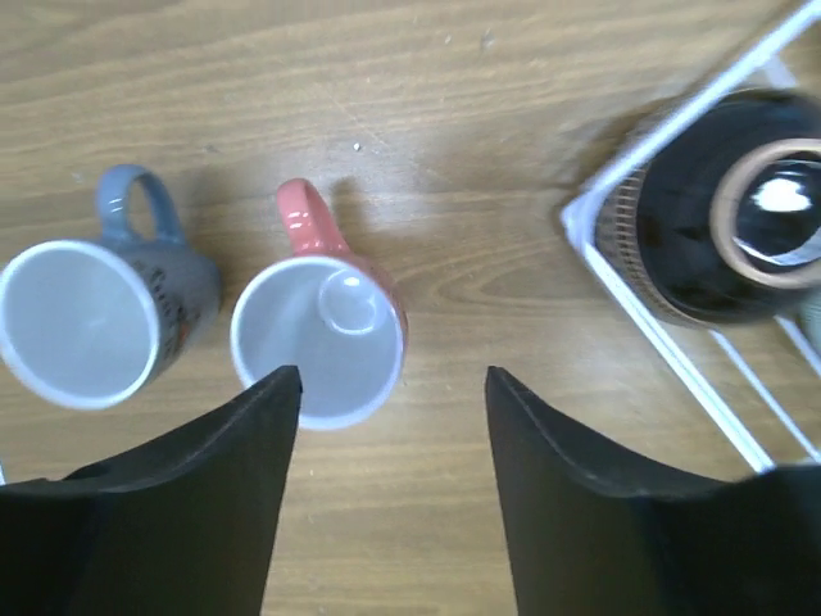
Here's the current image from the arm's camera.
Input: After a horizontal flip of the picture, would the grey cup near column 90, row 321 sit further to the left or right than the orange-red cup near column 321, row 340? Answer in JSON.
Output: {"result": "right"}
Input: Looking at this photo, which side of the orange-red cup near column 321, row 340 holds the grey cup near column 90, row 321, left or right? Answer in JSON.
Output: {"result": "left"}
